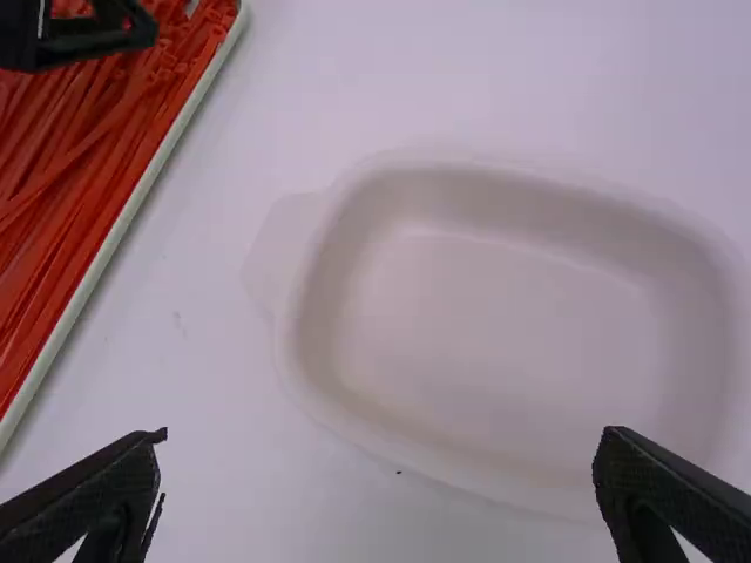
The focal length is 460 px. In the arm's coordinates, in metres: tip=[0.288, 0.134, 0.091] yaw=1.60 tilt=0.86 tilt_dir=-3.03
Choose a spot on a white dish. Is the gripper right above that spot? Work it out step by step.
White dish: at (475, 316)
Going straight down, the gripper lands at: (401, 468)
Gap right in the picture ≈ 0.037 m
Gap up in the picture ≈ 0.073 m
Picture right, in the arm's axes = (cos(yaw), sin(yaw)) = (cos(1.60), sin(1.60)) = (-0.029, 1.000)
Picture up, in the arm's axes = (-sin(yaw), cos(yaw)) = (-1.000, -0.029)
Move = gap right * picture right + gap up * picture up = 0.037 * (-0.029, 1.000) + 0.073 * (-1.000, -0.029) = (-0.074, 0.035) m
Target = tip + move = (0.288, 0.134) + (-0.074, 0.035) = (0.214, 0.169) m
Distance to move = sqrt((-0.074)^2 + 0.035^2) = 0.082 m
Lined up (within 0.02 m)? 0.082 >= 0.02, so no
